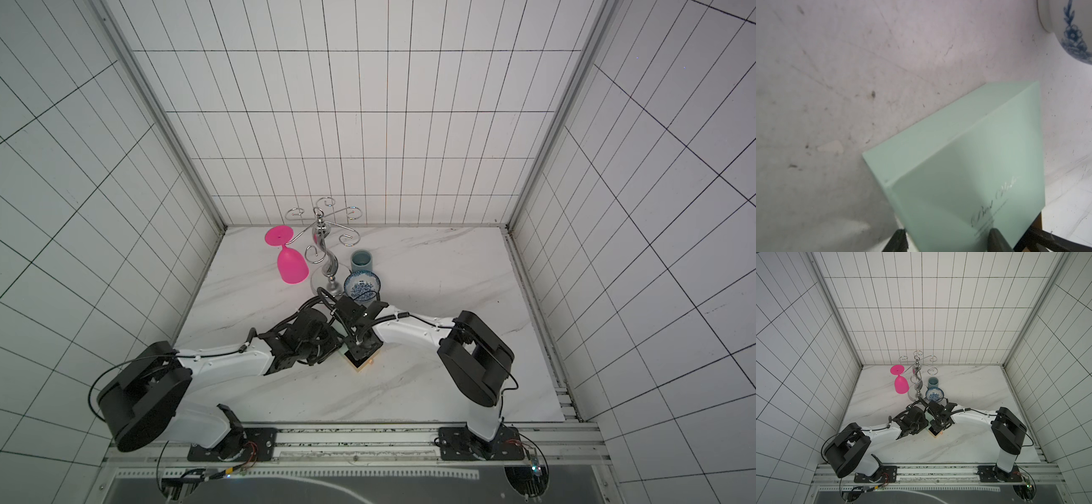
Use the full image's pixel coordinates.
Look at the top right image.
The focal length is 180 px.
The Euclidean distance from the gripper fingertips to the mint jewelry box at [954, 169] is 4.6 cm.
